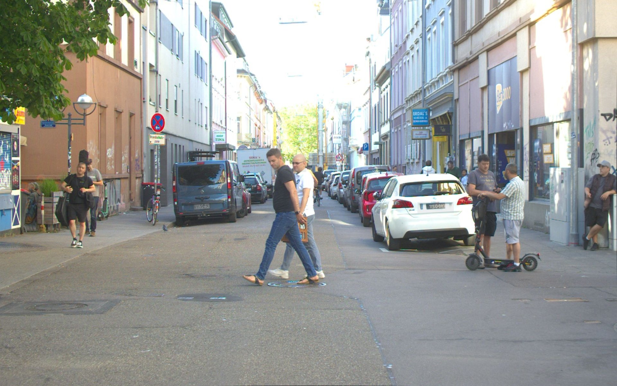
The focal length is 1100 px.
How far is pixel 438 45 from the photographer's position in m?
48.2

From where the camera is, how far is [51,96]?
20968mm

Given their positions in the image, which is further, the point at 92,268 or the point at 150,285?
the point at 92,268

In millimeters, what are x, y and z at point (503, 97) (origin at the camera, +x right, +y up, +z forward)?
(5600, 2576, 31306)

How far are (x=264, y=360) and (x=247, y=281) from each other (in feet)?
20.9

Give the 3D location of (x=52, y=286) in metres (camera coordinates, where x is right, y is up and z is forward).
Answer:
(-3.40, -1.29, 14.74)

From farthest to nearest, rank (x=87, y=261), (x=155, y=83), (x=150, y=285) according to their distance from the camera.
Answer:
1. (x=155, y=83)
2. (x=87, y=261)
3. (x=150, y=285)

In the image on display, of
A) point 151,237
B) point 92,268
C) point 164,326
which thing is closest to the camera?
point 164,326

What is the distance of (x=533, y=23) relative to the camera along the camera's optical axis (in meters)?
26.6

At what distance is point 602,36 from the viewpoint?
20625 millimetres

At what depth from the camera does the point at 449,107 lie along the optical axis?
144 feet

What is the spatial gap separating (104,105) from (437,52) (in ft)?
63.8

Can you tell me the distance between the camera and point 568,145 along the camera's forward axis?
2393 centimetres

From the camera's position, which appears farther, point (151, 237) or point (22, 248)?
point (151, 237)

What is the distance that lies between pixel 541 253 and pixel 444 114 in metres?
24.6

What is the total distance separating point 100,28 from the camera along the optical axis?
20055 mm

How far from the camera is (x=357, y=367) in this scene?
865 cm

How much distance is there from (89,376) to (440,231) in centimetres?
1365

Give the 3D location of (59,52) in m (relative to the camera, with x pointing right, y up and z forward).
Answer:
(-4.64, 2.55, 20.66)

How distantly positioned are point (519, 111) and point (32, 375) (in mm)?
22307

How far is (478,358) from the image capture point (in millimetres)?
9027

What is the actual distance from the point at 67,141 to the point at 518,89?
1310cm
